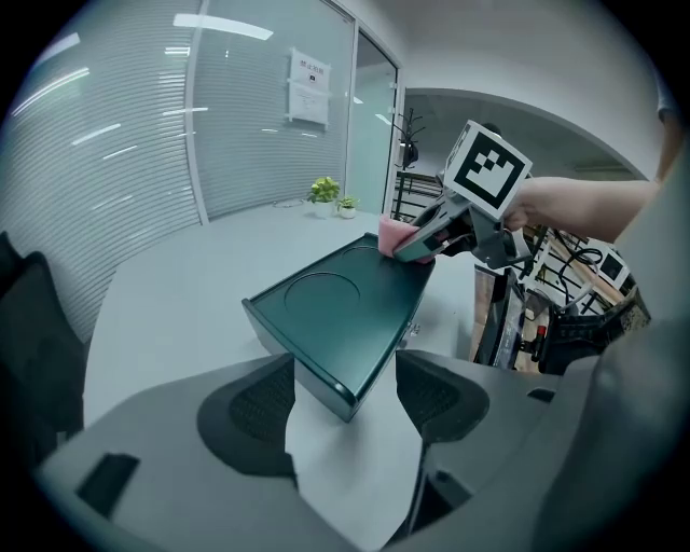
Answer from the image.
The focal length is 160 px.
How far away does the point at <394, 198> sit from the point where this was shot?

84 in.

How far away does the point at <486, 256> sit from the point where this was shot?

6 in.

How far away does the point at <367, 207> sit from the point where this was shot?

72 in.

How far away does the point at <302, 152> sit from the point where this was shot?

34 in.

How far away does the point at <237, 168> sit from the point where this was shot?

25 in.

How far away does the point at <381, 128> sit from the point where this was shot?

55 in.

